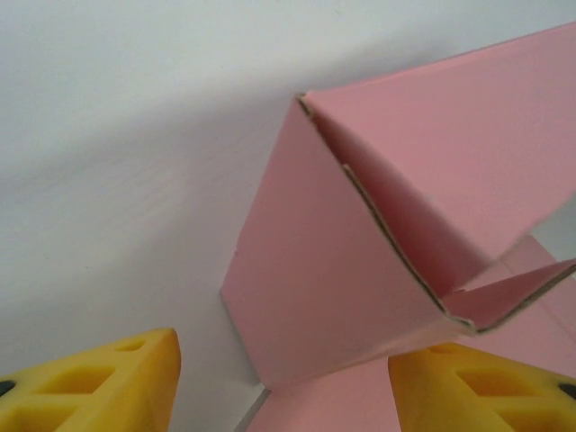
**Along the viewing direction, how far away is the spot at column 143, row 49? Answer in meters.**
I'd say 0.17 meters.

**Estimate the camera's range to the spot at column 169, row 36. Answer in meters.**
0.18 meters, roughly.

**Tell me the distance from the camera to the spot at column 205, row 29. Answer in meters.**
Roughly 0.19 meters from the viewpoint.

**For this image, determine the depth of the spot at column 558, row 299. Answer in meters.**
0.21 meters or so.

